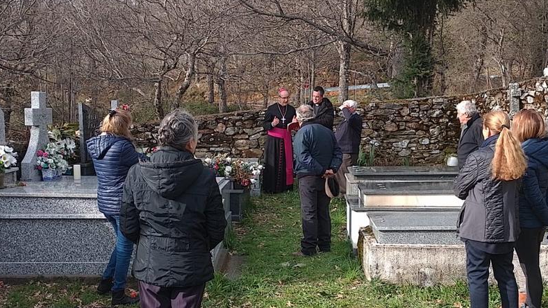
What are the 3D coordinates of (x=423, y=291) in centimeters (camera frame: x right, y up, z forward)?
(130, -120, 524)

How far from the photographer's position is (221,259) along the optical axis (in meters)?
6.49

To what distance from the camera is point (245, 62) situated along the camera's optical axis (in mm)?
19448

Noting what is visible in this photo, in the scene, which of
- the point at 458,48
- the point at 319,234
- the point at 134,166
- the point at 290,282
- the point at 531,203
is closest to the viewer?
the point at 134,166

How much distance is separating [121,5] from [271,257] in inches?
471

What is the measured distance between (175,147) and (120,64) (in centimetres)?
1368

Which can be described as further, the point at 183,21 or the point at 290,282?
the point at 183,21

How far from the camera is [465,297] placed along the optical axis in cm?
513

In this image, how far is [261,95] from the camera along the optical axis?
2150 cm

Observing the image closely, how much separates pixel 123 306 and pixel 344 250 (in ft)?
8.46

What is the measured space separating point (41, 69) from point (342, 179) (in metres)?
5.88

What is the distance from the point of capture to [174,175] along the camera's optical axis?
318cm

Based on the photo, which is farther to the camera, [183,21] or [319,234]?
[183,21]

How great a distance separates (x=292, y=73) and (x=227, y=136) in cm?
897

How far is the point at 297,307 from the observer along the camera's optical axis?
16.5 ft

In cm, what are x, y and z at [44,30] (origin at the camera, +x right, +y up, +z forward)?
(-418, 225, 1138)

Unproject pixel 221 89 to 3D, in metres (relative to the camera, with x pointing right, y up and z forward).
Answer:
(-1.57, 1.94, 18.64)

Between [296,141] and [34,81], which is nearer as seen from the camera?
[296,141]

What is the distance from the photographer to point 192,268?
3.17m

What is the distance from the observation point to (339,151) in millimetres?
6928

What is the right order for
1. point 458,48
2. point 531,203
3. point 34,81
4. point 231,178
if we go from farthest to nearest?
point 458,48
point 34,81
point 231,178
point 531,203

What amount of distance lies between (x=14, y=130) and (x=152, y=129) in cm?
273

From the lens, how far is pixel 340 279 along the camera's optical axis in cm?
572
